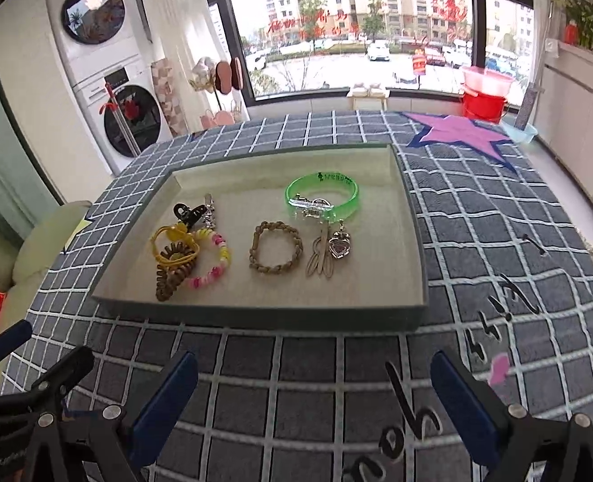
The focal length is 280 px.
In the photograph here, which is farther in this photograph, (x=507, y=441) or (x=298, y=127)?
(x=298, y=127)

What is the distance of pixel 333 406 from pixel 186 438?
10.4cm

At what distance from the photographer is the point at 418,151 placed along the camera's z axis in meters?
0.333

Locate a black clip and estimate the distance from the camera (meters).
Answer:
[185, 212], 0.284 meters

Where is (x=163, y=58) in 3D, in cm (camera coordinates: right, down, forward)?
(-93.8, -130.9, 146.5)

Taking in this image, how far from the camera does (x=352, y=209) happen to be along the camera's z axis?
25.4cm

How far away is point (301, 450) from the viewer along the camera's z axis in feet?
0.421

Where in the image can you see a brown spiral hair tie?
(172, 277)

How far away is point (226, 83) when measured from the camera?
1.565 meters

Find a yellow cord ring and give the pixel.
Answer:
[172, 246]

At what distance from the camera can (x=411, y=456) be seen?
112 mm

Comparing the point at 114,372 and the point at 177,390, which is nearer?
the point at 177,390

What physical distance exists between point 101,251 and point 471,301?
427 millimetres

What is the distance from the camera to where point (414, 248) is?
19.7cm

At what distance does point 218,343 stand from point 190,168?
246mm

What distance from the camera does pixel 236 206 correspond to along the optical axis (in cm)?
30.1

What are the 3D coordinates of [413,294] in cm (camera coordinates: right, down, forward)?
(8.5, 3.7, 18.5)

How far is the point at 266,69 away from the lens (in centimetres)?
181.9

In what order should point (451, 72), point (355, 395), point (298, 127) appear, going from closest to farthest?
point (355, 395), point (298, 127), point (451, 72)

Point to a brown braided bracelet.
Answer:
[275, 254]

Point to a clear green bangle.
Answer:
[323,191]

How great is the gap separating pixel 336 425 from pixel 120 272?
256mm

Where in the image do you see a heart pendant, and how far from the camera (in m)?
(339, 246), 0.227 m
